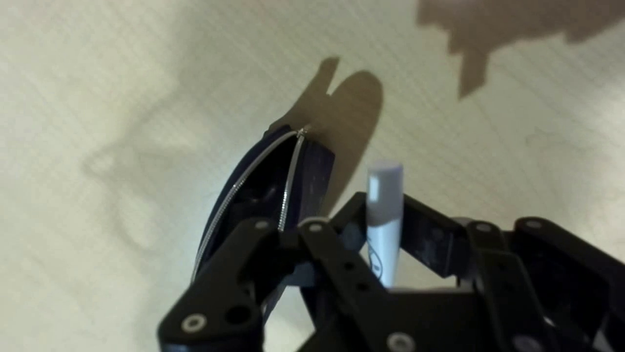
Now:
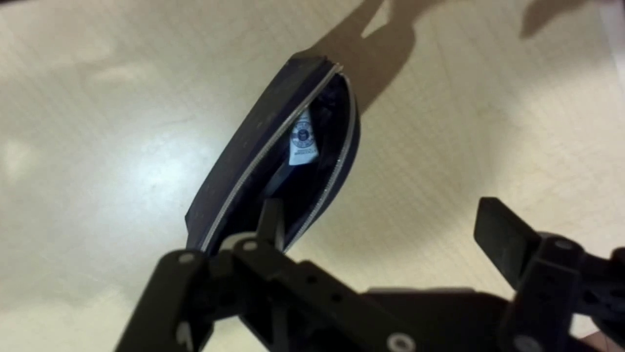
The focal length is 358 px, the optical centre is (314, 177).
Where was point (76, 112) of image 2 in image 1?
[142, 193]
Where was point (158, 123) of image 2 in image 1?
[206, 194]
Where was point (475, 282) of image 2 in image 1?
hidden
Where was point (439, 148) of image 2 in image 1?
[487, 184]
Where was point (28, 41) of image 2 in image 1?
[102, 142]
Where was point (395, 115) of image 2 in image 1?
[429, 156]
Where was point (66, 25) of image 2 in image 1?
[127, 124]
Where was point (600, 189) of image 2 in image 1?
out of view
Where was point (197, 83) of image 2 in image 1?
[234, 154]
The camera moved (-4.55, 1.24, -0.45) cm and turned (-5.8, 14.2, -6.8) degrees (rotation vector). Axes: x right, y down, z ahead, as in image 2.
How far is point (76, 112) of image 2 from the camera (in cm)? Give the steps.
In image 1: (142, 193)
Lens distortion: small
Without the rotation = (142, 193) rotated by (5.8, -14.2, 6.8) degrees = (16, 126)
Disparity in x = 16 − 76 = -60 px
Pixels from centre = 16 − 314 = -298 px
Depth = (focal length × move right − pixels from centre × move ahead) / disparity = (358 × (-4.55) − (-298) × (-0.45)) / (-60) = (-1628.9 − 134.1) / (-60) = -1763 / (-60) = 29.4 cm
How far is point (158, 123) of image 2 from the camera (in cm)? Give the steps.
In image 1: (206, 194)
Lens distortion: small
Without the rotation = (206, 194) rotated by (5.8, -14.2, 6.8) degrees = (100, 137)
Disparity in x = 100 − 158 = -58 px
Pixels from centre = 100 − 314 = -214 px
Depth = (focal length × move right − pixels from centre × move ahead) / disparity = (358 × (-4.55) − (-214) × (-0.45)) / (-58) = (-1628.9 − 96.3) / (-58) = -1725.2 / (-58) = 29.7 cm
